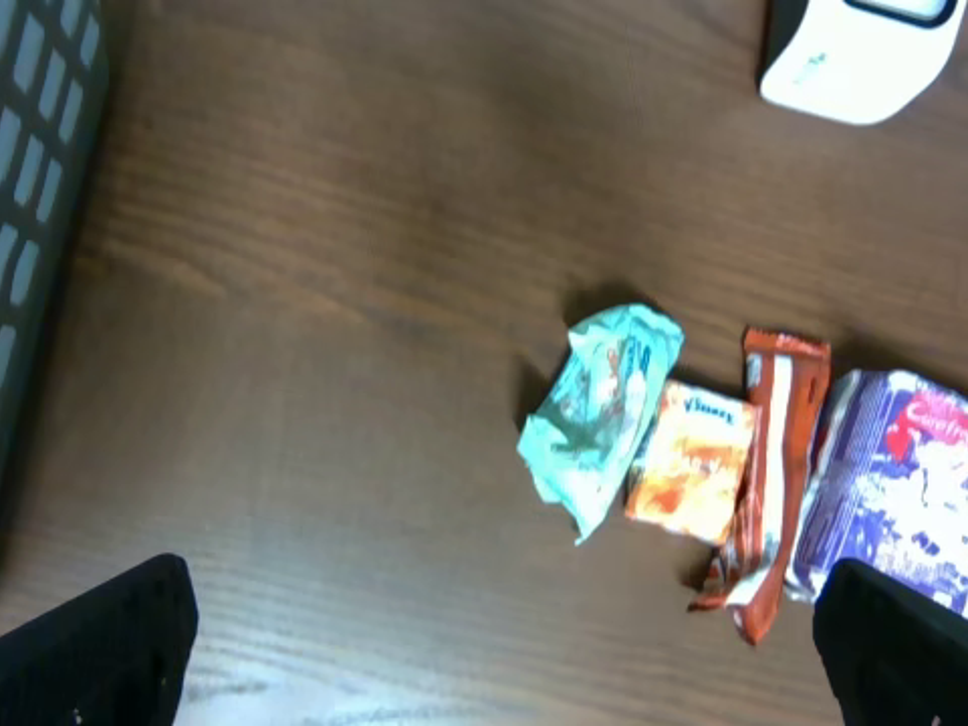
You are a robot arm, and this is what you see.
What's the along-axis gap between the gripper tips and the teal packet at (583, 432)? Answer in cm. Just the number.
19.9
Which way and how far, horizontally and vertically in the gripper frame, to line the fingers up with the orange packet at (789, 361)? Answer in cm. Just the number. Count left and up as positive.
-15.7, -8.3
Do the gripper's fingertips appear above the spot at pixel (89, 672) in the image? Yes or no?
yes
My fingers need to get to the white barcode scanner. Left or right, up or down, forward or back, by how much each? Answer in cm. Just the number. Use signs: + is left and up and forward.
-18.8, +7.0, +31.2
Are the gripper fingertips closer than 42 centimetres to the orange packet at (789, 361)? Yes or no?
yes
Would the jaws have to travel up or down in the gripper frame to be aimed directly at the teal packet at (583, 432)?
down
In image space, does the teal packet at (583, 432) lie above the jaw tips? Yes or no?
yes
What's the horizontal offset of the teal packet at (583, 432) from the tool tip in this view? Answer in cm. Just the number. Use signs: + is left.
-4.0
